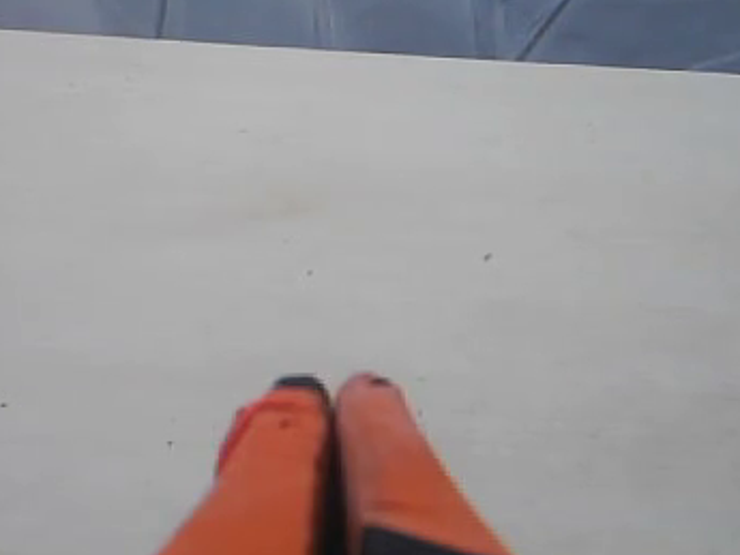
Query: What is the distance between the camera and the surface at column 365, row 373 in inches? Roughly is fine. Format: JSON
Result: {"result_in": 17}
Query: The surface at column 24, row 474 or the surface at column 151, row 275: which one is nearer the camera? Format: JSON
Result: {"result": "surface at column 24, row 474"}
Query: How far away does the surface at column 498, row 37 sit from the point where this was shot in inches? Roughly is fine. Format: JSON
Result: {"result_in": 33}
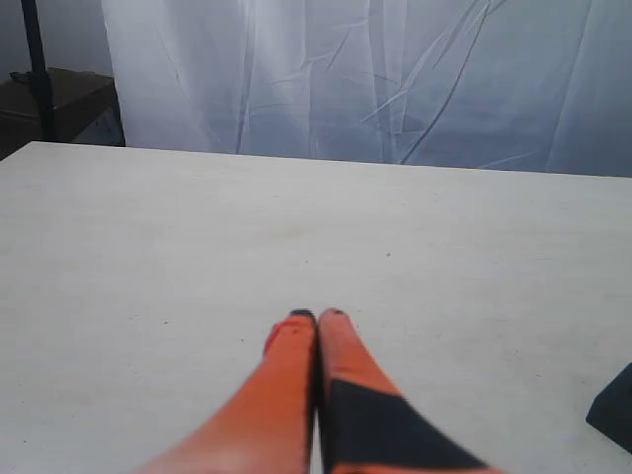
Query: What is the distance between the camera and the surface at column 346, row 246 in inches? Roughly is fine. Format: JSON
Result: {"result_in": 20}
Query: The surface at column 49, row 257 or the surface at column 391, row 454: which one is nearer the camera? Format: JSON
Result: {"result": "surface at column 391, row 454"}
Query: How far away does the surface at column 526, row 226 sit from the point where this was shot in inches? Roughly is fine. Format: JSON
Result: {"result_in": 22}
